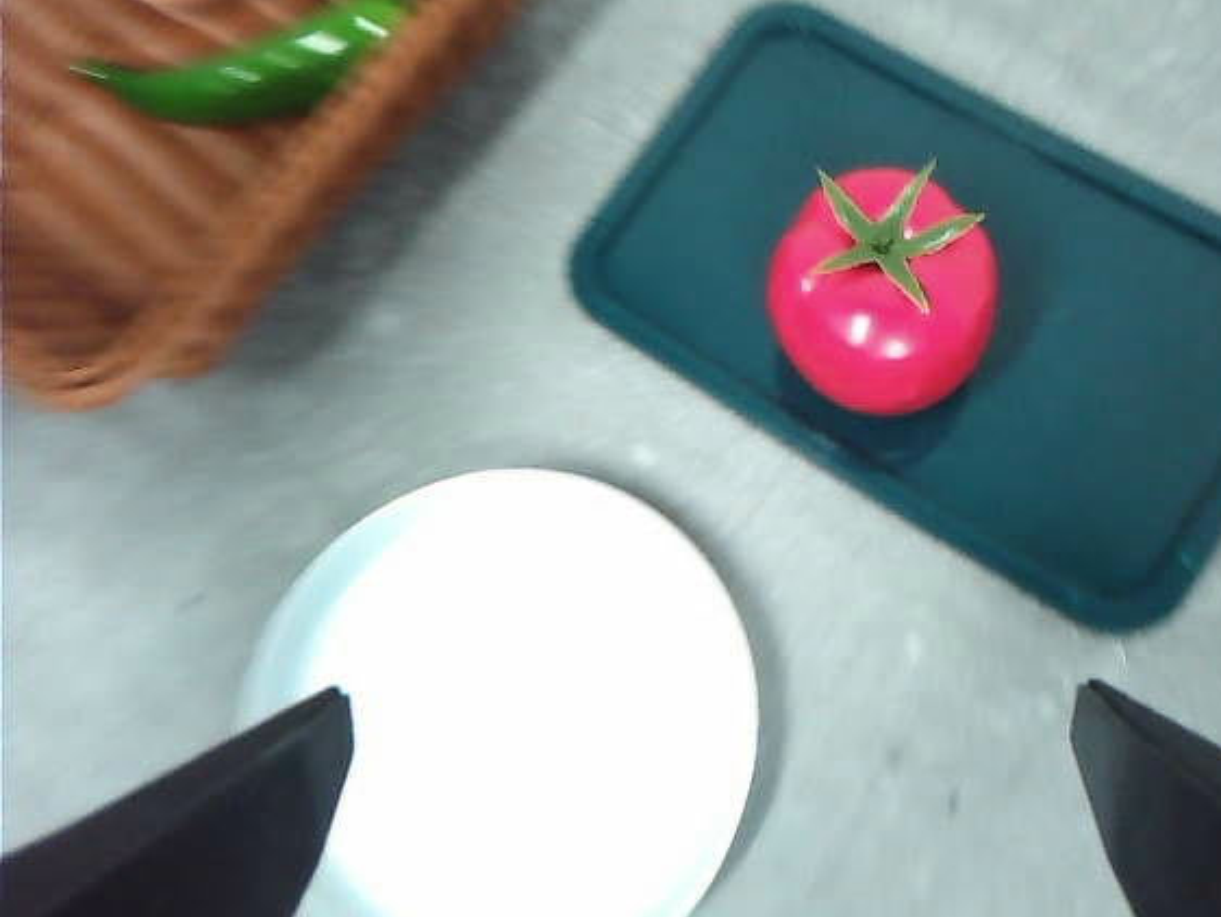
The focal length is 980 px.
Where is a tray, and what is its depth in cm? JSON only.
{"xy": [1174, 416], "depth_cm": 36.1}
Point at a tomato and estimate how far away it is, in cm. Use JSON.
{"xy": [885, 292], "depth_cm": 31.4}
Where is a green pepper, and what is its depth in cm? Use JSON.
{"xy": [248, 68], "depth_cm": 39.6}
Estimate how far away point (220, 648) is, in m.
0.39
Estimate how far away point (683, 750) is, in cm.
35.2
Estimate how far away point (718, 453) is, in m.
0.38
